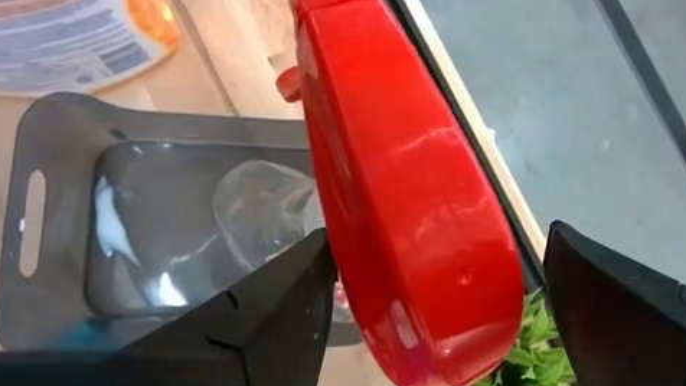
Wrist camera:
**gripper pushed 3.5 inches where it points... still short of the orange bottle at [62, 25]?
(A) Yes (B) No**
A

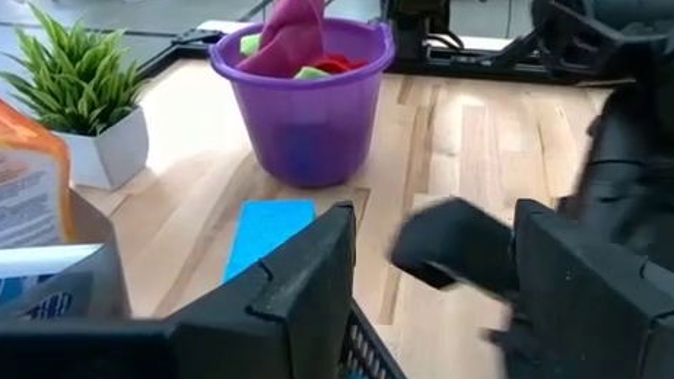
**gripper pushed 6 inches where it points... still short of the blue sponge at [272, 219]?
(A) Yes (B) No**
A

